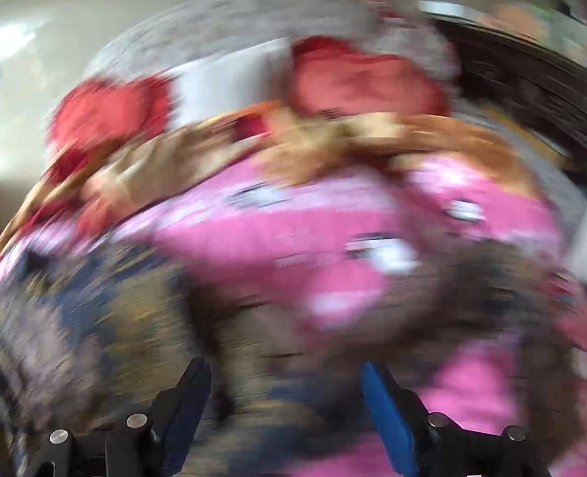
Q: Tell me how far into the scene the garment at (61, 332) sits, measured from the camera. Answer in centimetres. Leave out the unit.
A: 16.8
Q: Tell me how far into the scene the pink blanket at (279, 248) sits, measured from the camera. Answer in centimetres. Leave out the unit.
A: 21.5
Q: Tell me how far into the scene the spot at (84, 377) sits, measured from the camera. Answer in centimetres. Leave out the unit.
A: 14.7
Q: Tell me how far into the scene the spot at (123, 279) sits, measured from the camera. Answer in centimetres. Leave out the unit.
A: 18.4
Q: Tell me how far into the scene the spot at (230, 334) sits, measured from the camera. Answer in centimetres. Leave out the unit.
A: 16.4
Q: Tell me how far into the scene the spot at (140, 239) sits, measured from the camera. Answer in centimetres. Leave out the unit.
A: 21.7
